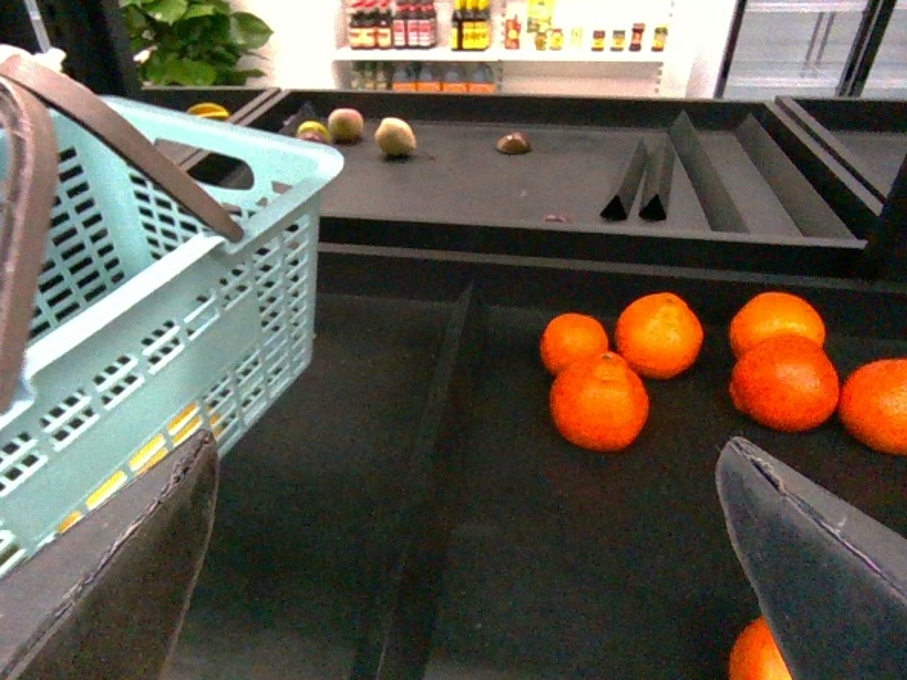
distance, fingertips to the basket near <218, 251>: 25.6 cm.
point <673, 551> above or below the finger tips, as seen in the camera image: Below.
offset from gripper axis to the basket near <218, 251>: 11.4 cm to the left / 6.1 cm down.
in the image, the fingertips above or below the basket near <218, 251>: Below.
